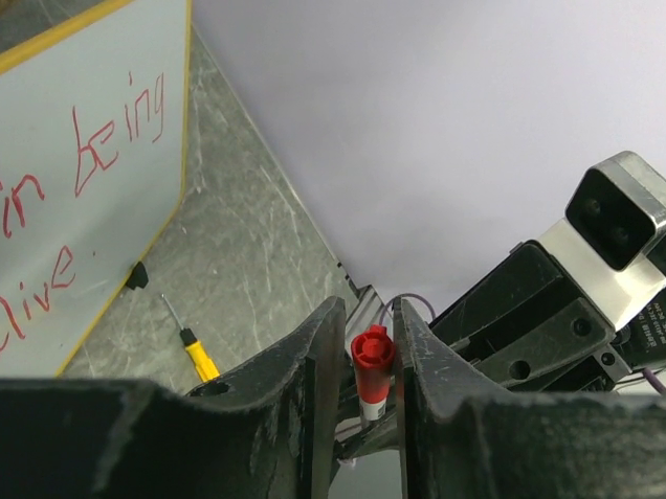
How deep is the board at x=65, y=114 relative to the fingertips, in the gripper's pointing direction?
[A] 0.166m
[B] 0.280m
[A]
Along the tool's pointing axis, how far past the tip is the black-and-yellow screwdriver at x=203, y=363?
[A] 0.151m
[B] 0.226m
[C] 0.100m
[A]
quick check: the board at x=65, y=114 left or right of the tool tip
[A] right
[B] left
[B]
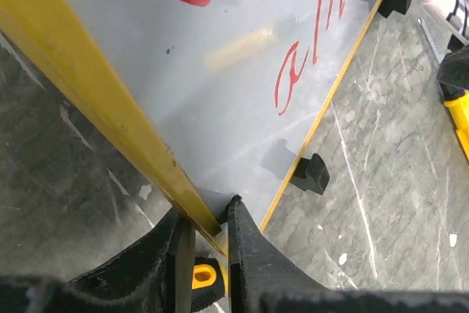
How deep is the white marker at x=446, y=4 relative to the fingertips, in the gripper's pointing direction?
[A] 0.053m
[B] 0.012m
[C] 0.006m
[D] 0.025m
[A]
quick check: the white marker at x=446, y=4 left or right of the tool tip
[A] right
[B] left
[A]
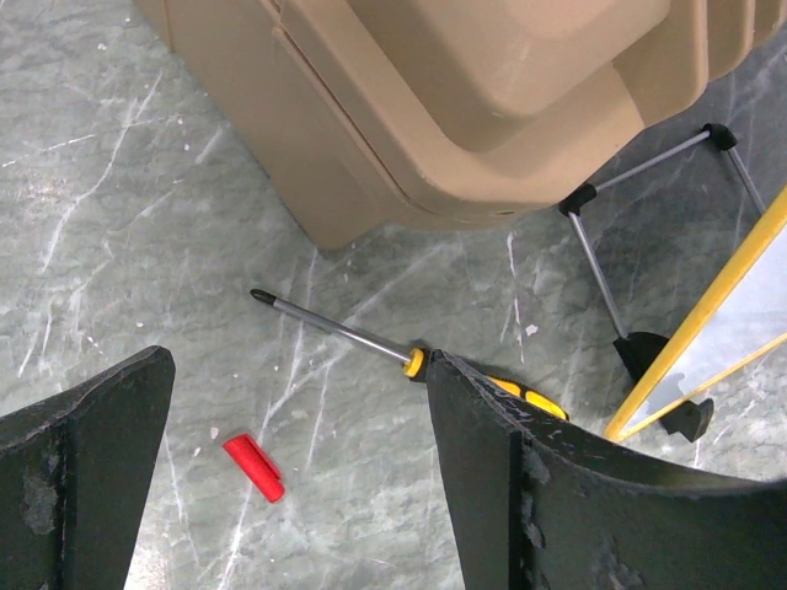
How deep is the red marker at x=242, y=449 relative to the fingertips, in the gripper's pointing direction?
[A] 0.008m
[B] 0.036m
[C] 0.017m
[B]
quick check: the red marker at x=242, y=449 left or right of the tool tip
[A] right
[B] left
[B]
